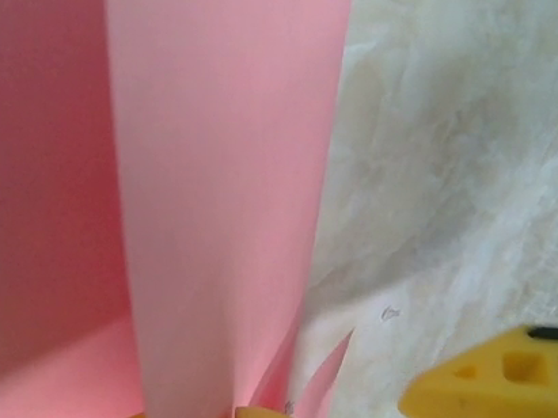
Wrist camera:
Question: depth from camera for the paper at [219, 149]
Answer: Roughly 10.7 centimetres from the viewpoint.

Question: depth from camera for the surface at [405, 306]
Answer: Roughly 21.1 centimetres from the viewpoint.

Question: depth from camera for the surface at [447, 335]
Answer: Roughly 26.0 centimetres from the viewpoint.

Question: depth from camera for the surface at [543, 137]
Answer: Roughly 26.0 centimetres from the viewpoint.

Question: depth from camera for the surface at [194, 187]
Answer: Roughly 10.5 centimetres from the viewpoint.

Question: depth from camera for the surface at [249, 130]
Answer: Roughly 11.1 centimetres from the viewpoint.

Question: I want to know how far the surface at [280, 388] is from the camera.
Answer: Around 16.2 centimetres.

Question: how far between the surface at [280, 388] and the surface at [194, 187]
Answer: My estimate is 8.3 centimetres.

